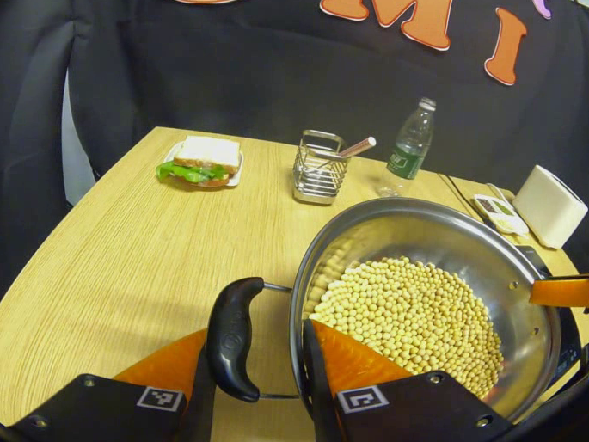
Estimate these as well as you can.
How far does the spot at <131, 203> lie from the point of view of this shot? Report lengths in meters. A rough figure will do. ~0.33 m
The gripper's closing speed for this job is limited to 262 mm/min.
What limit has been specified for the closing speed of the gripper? The closing speed of the gripper is limited to 262 mm/min.
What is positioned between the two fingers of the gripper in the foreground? A black handle
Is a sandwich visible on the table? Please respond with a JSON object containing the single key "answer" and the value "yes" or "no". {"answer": "yes"}
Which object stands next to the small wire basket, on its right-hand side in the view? A clear plastic bottle with a green label stands to the right of the wire basket.
